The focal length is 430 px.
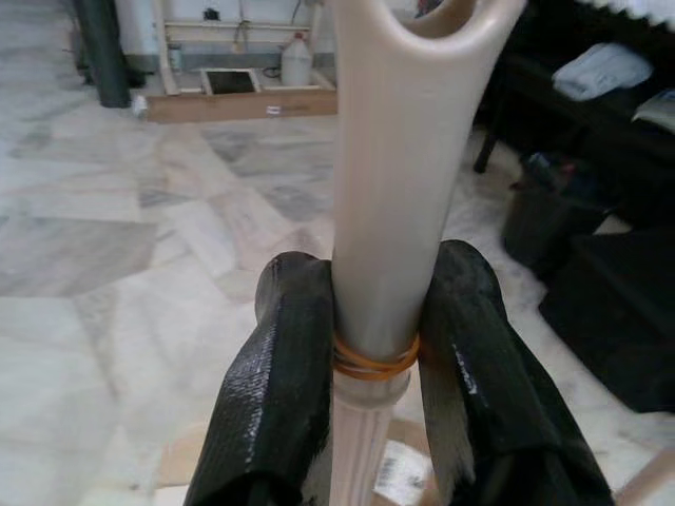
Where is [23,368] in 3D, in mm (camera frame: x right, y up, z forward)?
(-631, -232, 852)

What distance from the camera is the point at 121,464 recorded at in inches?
29.46

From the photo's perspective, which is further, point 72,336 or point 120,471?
point 72,336

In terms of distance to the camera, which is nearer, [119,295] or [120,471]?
[120,471]

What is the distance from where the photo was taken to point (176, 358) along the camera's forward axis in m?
0.90

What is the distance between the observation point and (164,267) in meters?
1.08

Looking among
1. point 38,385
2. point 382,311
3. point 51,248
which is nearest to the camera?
point 382,311

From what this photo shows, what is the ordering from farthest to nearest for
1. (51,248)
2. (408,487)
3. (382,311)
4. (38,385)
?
(51,248)
(38,385)
(408,487)
(382,311)

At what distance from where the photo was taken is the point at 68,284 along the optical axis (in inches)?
39.56

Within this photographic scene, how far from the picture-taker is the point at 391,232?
75mm

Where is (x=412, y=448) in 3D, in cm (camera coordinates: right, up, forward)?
(12.5, -33.8, 73.4)

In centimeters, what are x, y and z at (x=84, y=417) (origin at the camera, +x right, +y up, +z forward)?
(-47.9, -31.2, 80.1)

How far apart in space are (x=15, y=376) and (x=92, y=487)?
293 millimetres

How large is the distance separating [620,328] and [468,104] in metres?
1.02

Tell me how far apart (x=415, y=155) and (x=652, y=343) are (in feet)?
3.28

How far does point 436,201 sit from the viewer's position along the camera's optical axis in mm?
76

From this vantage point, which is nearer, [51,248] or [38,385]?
[38,385]

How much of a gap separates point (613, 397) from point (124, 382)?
1.04 meters

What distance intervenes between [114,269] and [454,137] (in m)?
1.15

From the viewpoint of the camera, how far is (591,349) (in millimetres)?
967

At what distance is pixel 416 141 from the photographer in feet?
0.21

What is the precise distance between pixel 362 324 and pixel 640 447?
3.457 feet

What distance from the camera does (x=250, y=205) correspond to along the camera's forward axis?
51.66 inches
